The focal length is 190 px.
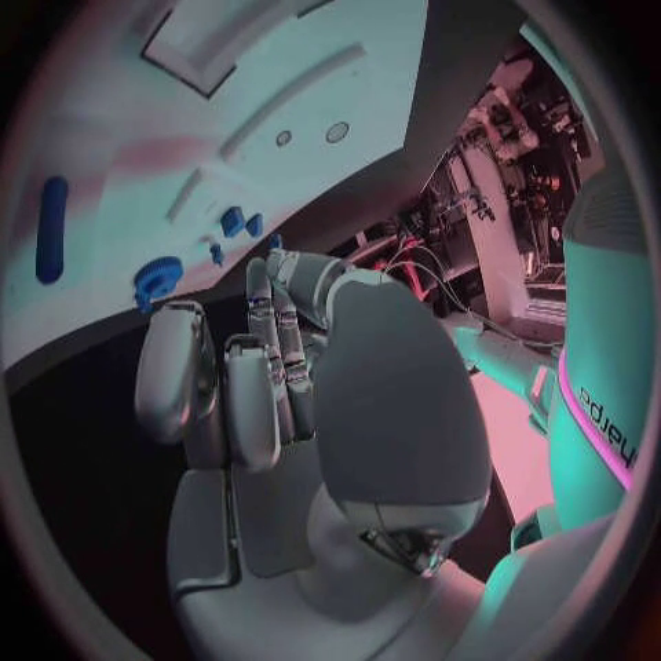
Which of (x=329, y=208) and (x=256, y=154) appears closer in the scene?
(x=256, y=154)

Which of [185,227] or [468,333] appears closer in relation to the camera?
[185,227]

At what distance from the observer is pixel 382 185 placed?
0.977 feet

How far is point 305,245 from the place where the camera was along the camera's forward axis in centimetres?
46.4

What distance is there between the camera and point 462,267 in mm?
1223

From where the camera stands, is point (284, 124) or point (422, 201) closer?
point (284, 124)

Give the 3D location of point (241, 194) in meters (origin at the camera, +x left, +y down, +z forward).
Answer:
(0.079, -0.102, 0.146)

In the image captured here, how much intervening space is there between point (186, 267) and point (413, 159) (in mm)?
373

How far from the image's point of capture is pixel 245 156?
10.8 cm

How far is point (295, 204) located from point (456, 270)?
1.50m

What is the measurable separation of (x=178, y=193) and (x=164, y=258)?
8.8 cm

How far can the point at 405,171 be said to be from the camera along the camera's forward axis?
10.77 inches

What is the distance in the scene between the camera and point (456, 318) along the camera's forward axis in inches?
16.52

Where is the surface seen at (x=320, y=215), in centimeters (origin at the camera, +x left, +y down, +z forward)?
(1.0, -17.1, 32.0)

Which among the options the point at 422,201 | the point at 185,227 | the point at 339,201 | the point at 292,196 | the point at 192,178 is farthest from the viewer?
the point at 422,201

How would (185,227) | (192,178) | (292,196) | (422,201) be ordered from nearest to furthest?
(192,178) → (185,227) → (292,196) → (422,201)

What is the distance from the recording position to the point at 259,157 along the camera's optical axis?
116 millimetres

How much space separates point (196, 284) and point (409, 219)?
0.64 metres

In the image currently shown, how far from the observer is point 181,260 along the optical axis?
0.590 ft

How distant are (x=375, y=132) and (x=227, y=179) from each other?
0.496 feet

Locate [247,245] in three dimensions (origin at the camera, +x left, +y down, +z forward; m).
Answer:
(0.124, -0.107, 0.267)

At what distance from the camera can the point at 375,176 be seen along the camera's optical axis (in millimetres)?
255

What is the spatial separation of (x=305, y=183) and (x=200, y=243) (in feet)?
0.44
